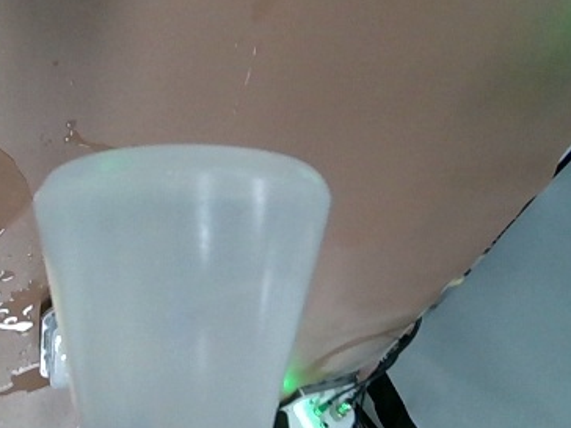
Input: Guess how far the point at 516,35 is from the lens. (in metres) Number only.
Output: 0.607
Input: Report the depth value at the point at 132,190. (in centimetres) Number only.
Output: 12.0
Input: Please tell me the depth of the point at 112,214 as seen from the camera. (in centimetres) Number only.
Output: 12.1
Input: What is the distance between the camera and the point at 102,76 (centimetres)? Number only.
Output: 41.9
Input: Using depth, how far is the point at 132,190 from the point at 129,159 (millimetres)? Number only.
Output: 8
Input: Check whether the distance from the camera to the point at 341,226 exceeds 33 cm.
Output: yep
